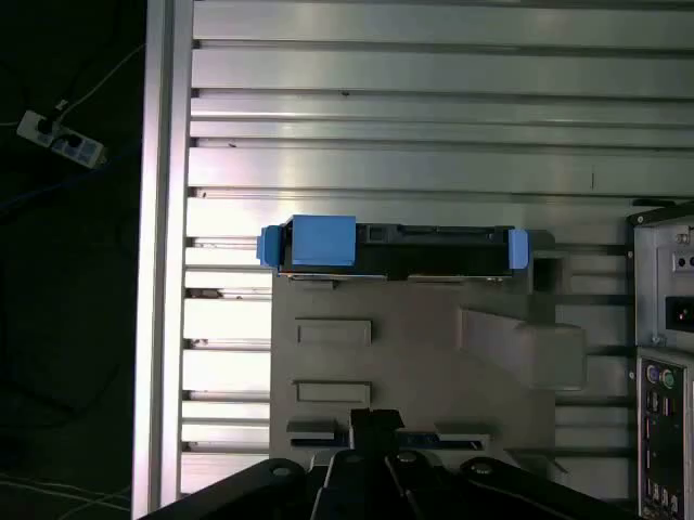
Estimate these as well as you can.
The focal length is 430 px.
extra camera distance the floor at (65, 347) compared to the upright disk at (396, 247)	93 cm.
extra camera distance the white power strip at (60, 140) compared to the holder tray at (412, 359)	78 cm.
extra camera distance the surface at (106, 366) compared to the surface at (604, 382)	78 cm.
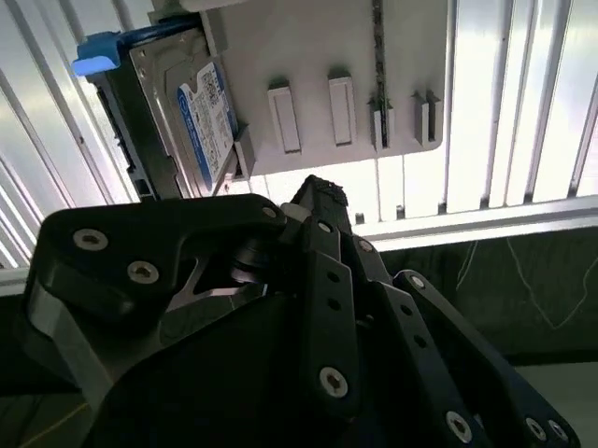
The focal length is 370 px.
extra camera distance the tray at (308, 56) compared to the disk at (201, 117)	6 cm.
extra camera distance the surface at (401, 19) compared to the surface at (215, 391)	20 cm.
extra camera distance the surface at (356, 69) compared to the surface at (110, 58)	14 cm.
